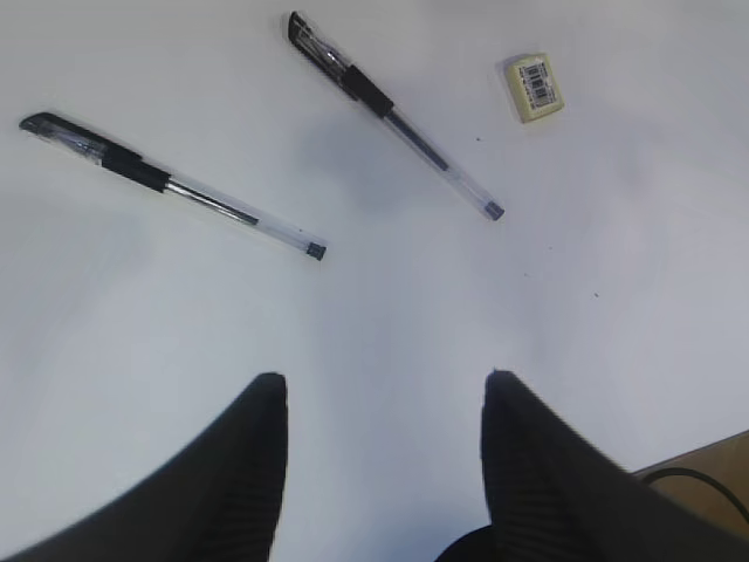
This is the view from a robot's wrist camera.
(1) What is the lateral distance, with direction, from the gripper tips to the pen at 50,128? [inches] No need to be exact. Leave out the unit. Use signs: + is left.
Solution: 6
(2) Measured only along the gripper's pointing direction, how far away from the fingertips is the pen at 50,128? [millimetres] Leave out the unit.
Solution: 170
